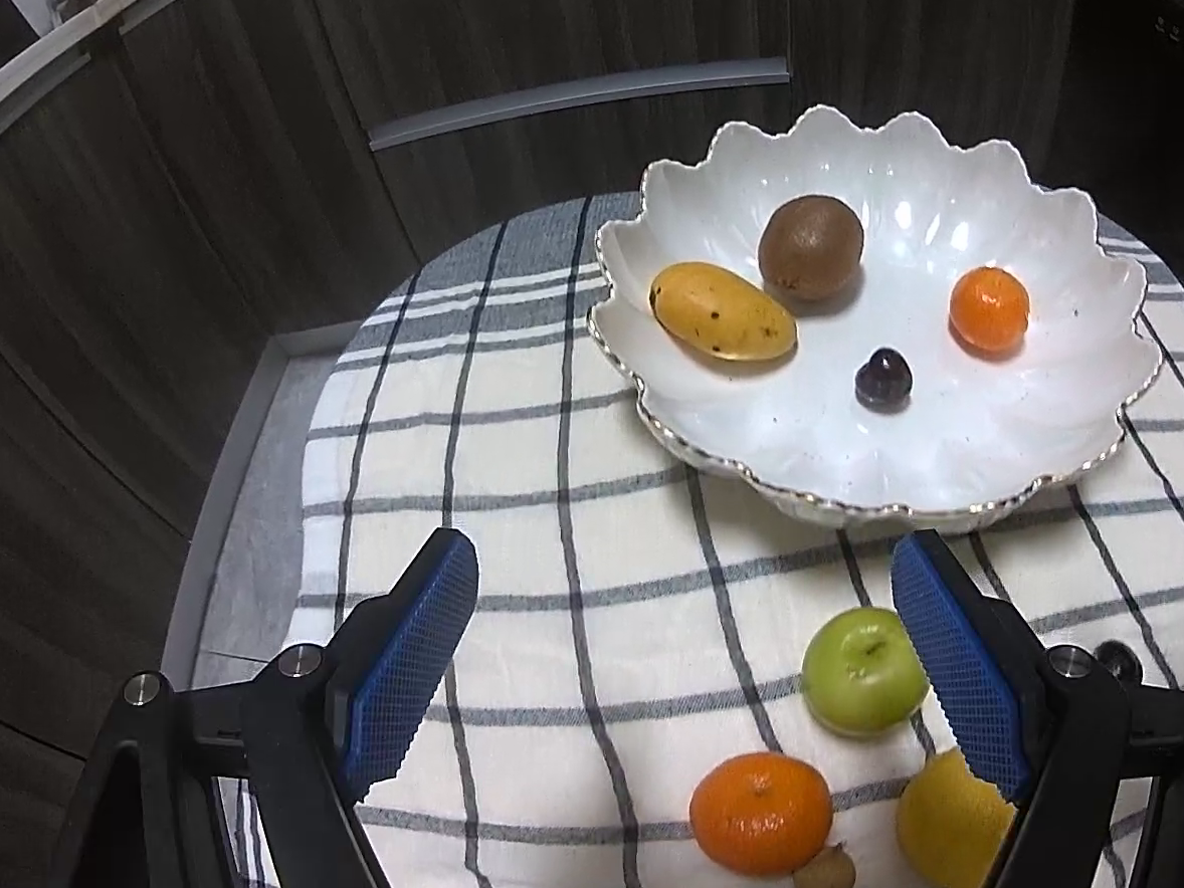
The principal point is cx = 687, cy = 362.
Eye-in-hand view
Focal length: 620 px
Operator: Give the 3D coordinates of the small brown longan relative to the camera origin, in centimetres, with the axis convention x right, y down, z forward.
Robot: (4.8, 17.0, 15.5)
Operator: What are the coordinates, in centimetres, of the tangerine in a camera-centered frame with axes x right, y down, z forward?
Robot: (15.9, -3.3, 29.2)
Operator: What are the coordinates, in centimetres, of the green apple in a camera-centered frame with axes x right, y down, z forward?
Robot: (5.9, 10.0, 18.6)
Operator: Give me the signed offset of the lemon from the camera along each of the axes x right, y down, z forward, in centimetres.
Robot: (8.2, 14.0, 14.1)
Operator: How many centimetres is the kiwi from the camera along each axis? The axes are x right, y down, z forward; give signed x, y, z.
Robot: (6.7, -6.6, 31.7)
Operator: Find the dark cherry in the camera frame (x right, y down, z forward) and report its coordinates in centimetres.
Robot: (9.3, 0.3, 28.2)
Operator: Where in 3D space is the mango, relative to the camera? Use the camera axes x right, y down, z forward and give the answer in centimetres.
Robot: (1.8, -3.0, 29.5)
